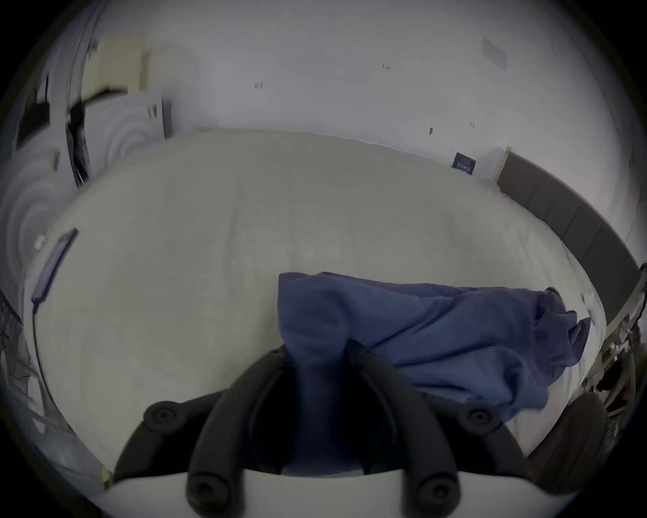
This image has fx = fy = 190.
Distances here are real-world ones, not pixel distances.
From the point at (319, 129), how far is the point at (418, 144)? Roughly is fine. Answer: Approx. 583 mm
What is the distance between the camera and the point at (303, 126)? Roughly is fine. Answer: Approx. 874 mm
Give me the range from the camera to the point at (418, 144). Roughly is fine. Answer: Approx. 915 mm
between the point at (403, 170) and the point at (297, 113) which is further from camera Answer: The point at (297, 113)
The point at (319, 129): more than 2000 mm from the lens or not? Reply YES or NO. Answer: NO
What's the length of the vector from the point at (297, 113) to the point at (403, 170)? Roughly is fine. Answer: Approx. 718 mm
Depth reading at the point at (328, 141)? Roughly is fine. Answer: Approx. 568 mm
From where this photo was taken, how far away is the point at (341, 121)? Roughly is fine. Answer: Approx. 851 mm
